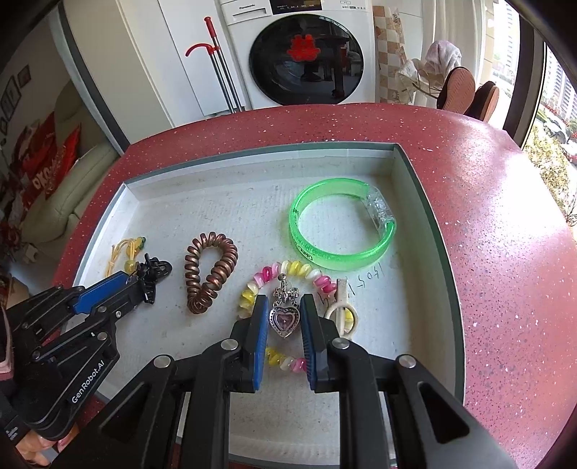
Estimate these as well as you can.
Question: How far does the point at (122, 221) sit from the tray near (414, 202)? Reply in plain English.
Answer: Close to 28.6 cm.

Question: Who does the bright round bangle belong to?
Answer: The photo can't tell me who owns the bangle.

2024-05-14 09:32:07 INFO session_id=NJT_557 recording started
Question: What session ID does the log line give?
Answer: NJT_557

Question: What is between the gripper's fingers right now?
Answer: A silver heart-shaped charm

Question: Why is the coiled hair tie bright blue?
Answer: It isn't blue; it's brown.

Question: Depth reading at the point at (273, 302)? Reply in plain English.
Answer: Maybe 13.4 cm.

